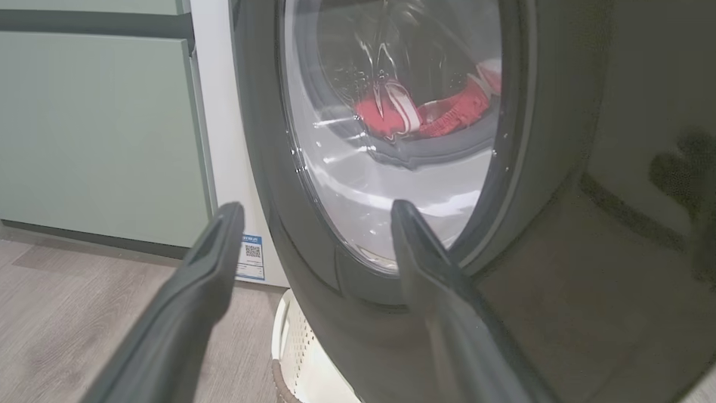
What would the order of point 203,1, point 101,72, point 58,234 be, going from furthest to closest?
point 58,234
point 101,72
point 203,1

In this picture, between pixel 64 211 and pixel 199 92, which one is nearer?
pixel 199 92

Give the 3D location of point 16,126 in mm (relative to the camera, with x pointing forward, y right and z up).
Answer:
(603, -616, 135)

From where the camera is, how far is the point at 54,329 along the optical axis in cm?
64.8

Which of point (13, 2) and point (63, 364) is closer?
point (13, 2)

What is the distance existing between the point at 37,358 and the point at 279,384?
0.50m

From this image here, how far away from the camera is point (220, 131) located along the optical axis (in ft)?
1.81

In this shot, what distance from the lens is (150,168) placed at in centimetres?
62.1

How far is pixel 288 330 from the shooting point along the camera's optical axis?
20.89 inches

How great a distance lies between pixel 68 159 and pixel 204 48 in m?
0.38

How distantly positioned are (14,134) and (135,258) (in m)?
0.35

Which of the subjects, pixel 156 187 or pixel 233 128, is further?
pixel 156 187

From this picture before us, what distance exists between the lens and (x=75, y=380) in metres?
0.57

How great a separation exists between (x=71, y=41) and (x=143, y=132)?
0.541 feet

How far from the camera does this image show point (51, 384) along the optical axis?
0.56 metres

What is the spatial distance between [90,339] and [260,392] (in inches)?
13.59

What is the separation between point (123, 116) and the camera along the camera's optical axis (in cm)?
56.9

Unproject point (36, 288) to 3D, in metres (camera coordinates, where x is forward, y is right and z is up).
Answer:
(0.723, -0.684, -0.187)

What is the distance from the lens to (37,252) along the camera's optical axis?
80.9cm

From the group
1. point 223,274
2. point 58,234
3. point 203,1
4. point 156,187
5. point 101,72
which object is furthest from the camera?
point 58,234

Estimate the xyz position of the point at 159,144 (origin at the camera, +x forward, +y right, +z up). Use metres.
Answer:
(0.590, -0.331, 0.096)

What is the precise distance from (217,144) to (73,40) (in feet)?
0.86

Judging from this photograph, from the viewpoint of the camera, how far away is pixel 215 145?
22.42 inches
